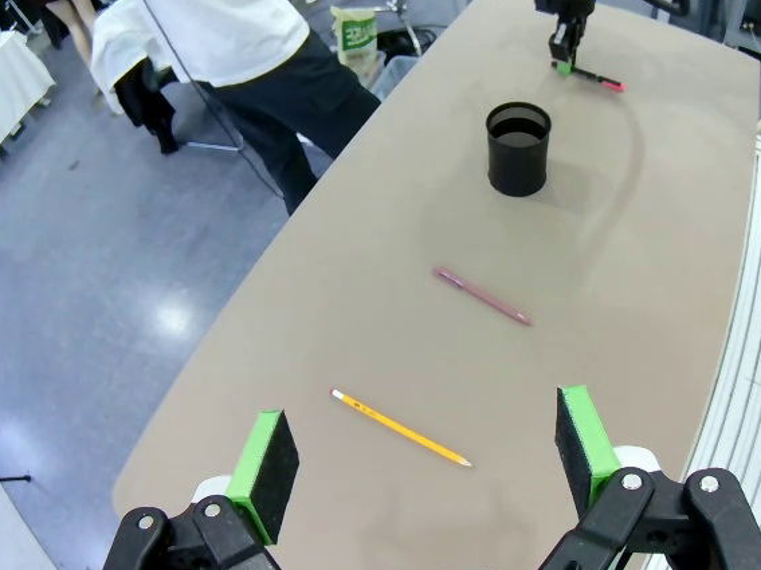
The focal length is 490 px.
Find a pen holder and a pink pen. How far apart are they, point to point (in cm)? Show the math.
Pen holder: pixel (517, 125), depth ≈ 62.2 cm
Pink pen: pixel (443, 272), depth ≈ 60.8 cm
Offset in the image plane ≈ 22.2 cm
Depth offset = 62.2 - 60.8 = 1.4 cm
Total distance = √(offset in the image plane² + depth offset²) = √(22.2² + 1.4²) = 22.2 cm
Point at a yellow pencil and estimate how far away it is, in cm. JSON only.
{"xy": [344, 399], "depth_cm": 54.5}
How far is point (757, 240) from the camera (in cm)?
70.4
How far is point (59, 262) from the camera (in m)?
2.061
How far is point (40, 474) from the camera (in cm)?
152.0
